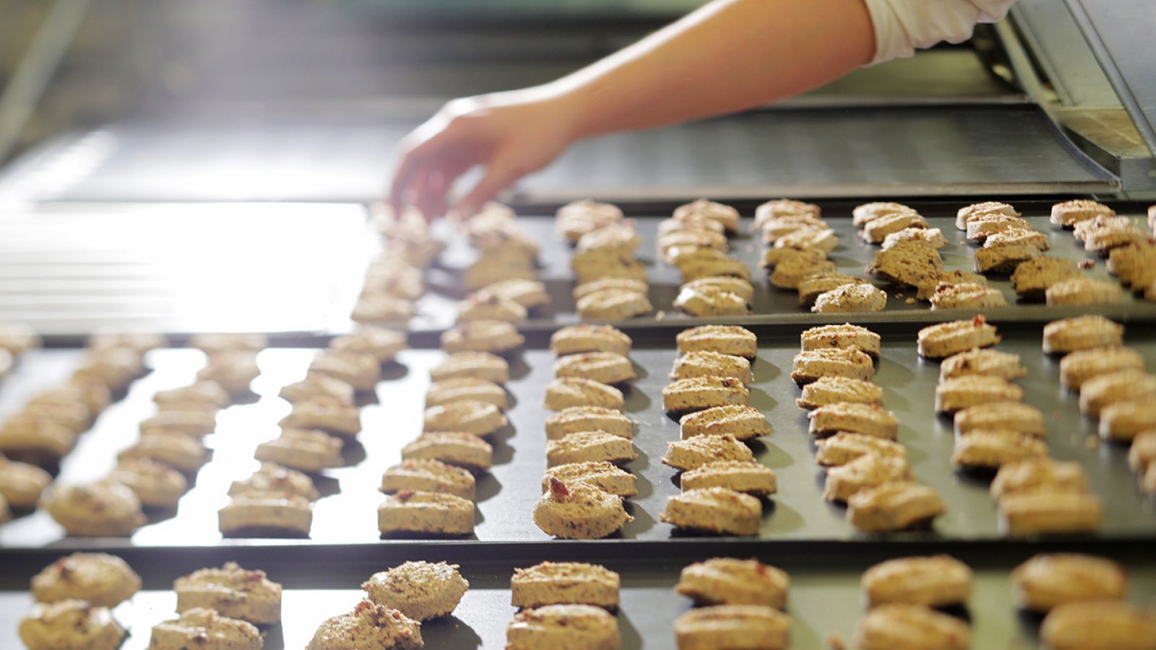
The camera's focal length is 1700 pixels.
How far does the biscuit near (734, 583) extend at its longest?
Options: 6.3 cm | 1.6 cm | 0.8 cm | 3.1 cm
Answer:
6.3 cm
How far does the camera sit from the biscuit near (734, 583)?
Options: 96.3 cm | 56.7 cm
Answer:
96.3 cm
